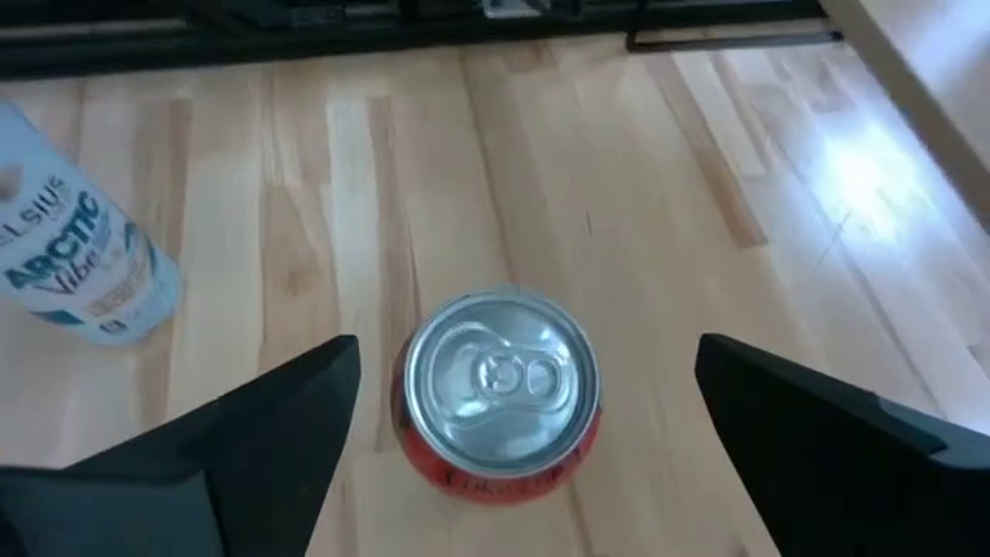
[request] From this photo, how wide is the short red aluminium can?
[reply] Looks like 2.3 in.
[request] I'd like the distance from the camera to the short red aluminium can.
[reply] The camera is 5.4 in from the short red aluminium can.
